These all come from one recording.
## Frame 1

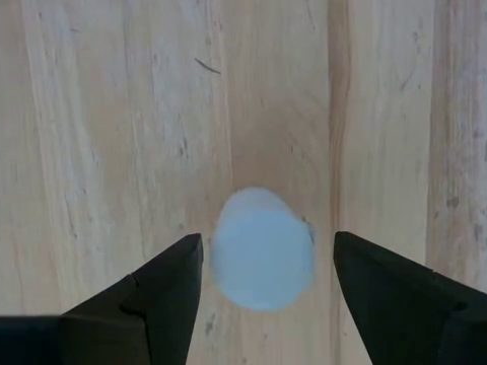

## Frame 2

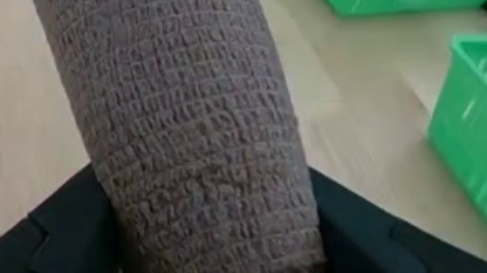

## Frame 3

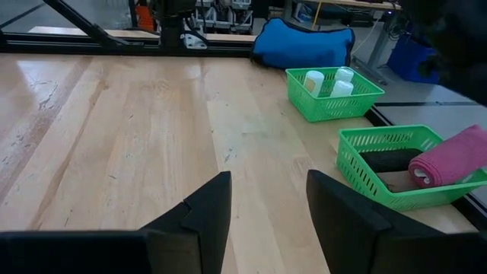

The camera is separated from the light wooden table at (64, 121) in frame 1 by 15.5 centimetres.
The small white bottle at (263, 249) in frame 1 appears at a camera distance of 9.7 centimetres.
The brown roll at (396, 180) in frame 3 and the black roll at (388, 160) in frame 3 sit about 3.5 centimetres from each other.
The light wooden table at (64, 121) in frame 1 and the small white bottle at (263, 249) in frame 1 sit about 11.8 centimetres from each other.
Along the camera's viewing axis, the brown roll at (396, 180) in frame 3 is 30.6 centimetres out.
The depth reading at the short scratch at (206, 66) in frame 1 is 15.1 centimetres.
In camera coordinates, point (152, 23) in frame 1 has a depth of 14.8 centimetres.
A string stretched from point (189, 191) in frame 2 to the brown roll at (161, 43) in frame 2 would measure 2.2 centimetres.
